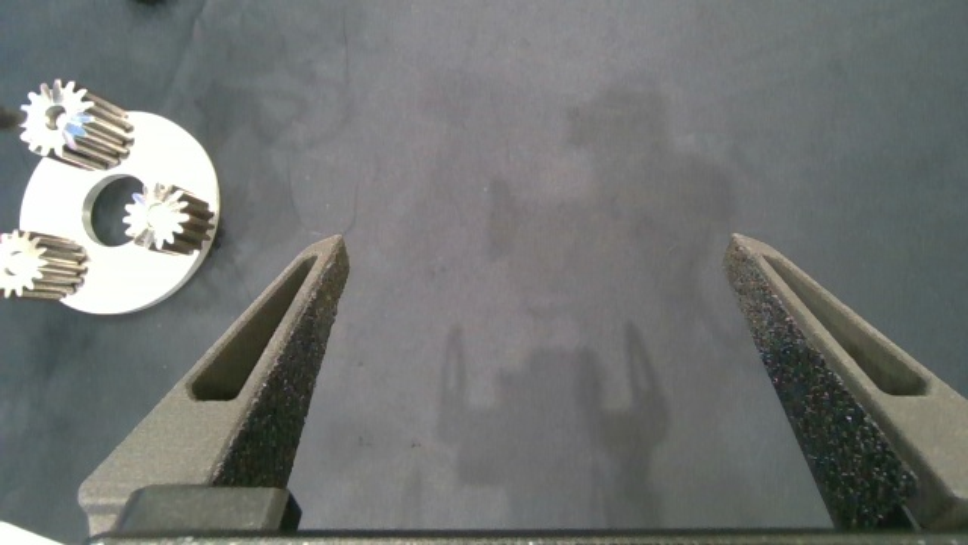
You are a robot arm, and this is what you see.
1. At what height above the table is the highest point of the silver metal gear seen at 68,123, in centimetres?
~4.5 cm
